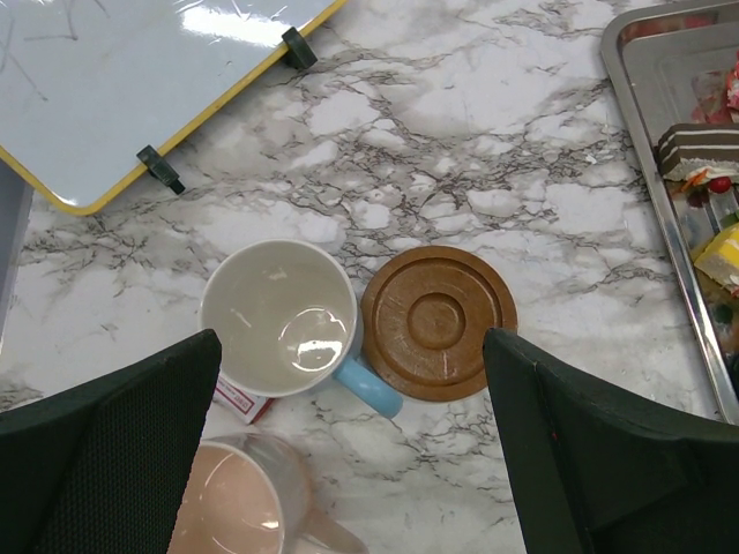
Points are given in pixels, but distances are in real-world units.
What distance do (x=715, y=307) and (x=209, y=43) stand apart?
1.366 ft

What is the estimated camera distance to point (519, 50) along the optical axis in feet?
1.238

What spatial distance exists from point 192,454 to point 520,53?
0.388 meters

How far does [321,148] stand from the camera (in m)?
0.368

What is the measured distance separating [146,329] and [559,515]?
325 mm

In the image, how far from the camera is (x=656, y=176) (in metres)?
0.326

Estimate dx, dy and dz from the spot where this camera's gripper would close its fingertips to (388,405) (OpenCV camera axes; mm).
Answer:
(15, 43, 77)

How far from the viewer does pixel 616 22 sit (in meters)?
0.366

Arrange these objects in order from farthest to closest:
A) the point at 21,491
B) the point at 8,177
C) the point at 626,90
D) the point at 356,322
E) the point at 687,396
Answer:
the point at 8,177 > the point at 626,90 > the point at 687,396 > the point at 356,322 > the point at 21,491

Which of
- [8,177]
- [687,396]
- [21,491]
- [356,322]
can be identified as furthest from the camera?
[8,177]

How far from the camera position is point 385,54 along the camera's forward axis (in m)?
0.387

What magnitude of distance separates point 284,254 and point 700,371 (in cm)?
28.3

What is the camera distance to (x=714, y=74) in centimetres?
35.5

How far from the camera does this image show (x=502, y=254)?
33.3cm

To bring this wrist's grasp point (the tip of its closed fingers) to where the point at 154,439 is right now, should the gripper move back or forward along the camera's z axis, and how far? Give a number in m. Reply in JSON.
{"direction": "back", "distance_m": 0.046}

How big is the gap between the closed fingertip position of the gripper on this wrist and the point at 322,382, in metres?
0.082

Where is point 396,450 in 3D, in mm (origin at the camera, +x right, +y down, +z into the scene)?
(15, 112, 303)

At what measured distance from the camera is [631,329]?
311mm

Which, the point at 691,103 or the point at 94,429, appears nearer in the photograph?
the point at 94,429

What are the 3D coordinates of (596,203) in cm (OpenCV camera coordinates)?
(16.7, -5.9, 33.7)

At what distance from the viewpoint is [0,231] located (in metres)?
0.372

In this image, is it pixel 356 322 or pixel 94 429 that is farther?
pixel 356 322

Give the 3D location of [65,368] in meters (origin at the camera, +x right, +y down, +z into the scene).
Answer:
(-0.232, 0.064, 0.337)

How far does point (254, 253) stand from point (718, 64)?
1.283 ft

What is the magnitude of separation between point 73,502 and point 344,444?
0.801ft

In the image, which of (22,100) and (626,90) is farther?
(626,90)

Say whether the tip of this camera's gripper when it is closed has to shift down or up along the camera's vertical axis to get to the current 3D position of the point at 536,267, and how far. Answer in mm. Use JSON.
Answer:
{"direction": "up", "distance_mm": 30}
